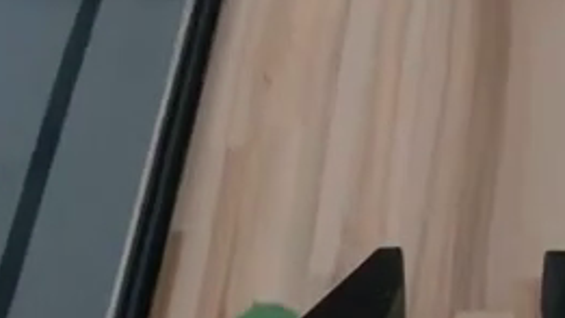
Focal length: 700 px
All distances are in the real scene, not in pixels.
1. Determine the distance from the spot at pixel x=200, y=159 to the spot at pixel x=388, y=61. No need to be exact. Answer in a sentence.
The distance of the spot at pixel x=200, y=159 from the spot at pixel x=388, y=61 is about 184 mm.
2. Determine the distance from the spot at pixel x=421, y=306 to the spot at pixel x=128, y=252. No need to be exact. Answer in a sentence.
The distance of the spot at pixel x=421, y=306 from the spot at pixel x=128, y=252 is about 251 mm.
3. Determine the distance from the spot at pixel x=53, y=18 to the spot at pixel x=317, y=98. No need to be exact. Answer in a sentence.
The distance of the spot at pixel x=53, y=18 from the spot at pixel x=317, y=98 is about 1776 mm.
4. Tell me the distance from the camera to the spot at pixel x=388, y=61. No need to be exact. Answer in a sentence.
The depth at the spot at pixel x=388, y=61 is 583 mm.
